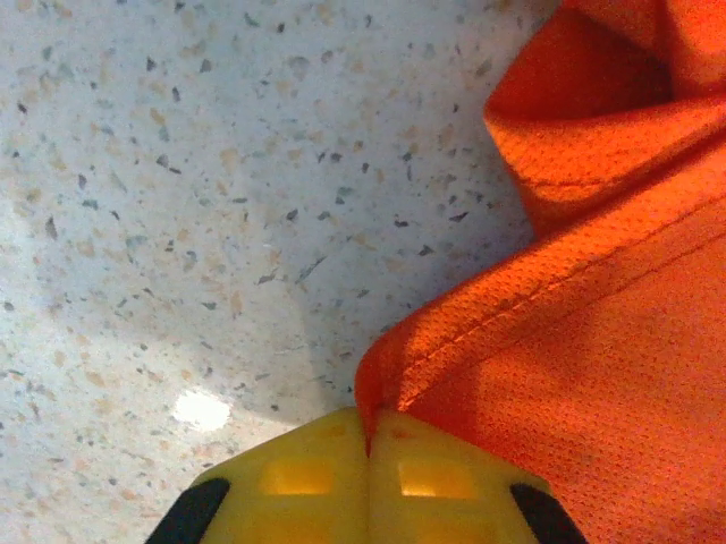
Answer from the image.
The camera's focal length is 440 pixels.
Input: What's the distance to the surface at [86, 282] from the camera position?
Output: About 0.091 m.
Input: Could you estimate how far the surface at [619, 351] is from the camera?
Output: It's roughly 0.085 m from the lens.
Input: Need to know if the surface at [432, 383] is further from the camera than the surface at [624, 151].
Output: yes
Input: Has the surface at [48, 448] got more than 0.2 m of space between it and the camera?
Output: no
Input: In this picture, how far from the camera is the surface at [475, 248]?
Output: It's about 0.084 m away.
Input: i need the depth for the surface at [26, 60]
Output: Looks like 0.080 m.
